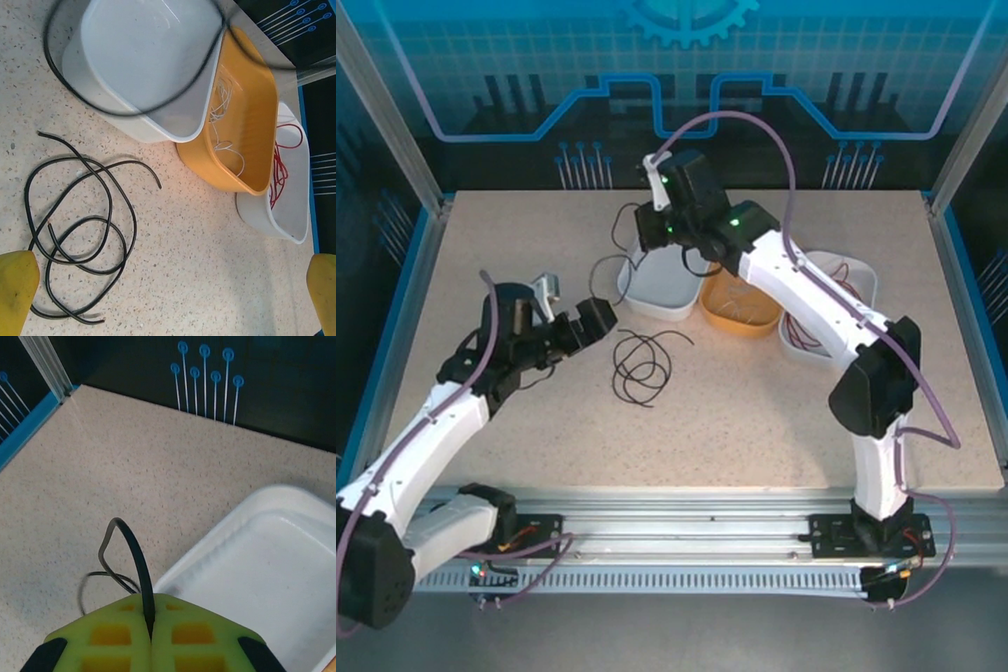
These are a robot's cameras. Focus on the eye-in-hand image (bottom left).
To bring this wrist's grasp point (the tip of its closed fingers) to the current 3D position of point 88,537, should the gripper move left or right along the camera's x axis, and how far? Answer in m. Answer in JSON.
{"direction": "left", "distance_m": 0.120}

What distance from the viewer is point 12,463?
0.53 m

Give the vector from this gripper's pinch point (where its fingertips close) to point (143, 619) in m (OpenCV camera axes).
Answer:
(-0.001, -0.005, -0.021)

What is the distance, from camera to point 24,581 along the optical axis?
0.40 meters

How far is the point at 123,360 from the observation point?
503mm

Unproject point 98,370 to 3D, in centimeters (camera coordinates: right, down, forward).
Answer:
(-14.5, -27.7, 55.9)

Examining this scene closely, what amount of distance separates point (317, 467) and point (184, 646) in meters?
0.44

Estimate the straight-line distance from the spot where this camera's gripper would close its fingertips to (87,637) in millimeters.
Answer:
32

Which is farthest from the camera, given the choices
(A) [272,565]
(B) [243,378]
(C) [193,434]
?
(C) [193,434]

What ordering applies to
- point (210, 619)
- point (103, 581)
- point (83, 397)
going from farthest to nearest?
point (83, 397), point (103, 581), point (210, 619)

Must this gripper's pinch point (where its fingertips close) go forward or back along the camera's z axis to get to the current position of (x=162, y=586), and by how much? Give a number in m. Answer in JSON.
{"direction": "forward", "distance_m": 0.220}

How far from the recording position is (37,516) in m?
0.46

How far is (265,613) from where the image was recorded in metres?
0.34

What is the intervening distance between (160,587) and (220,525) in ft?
0.34

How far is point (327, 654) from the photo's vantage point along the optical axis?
25.7 centimetres

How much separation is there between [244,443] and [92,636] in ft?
1.48

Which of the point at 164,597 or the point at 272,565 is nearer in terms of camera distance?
the point at 164,597

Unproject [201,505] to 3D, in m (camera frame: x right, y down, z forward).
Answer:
(0.050, 0.003, 0.425)

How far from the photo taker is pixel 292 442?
463 millimetres

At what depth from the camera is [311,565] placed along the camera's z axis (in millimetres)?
356

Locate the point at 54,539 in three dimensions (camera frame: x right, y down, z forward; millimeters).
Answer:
(-184, 58, 432)

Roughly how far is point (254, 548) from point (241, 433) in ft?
0.69

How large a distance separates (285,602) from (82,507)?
33.0cm

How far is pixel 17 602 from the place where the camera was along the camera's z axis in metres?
0.39

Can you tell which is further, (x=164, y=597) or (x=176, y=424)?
(x=176, y=424)

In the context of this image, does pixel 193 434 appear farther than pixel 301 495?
Yes

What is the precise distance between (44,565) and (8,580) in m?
0.06
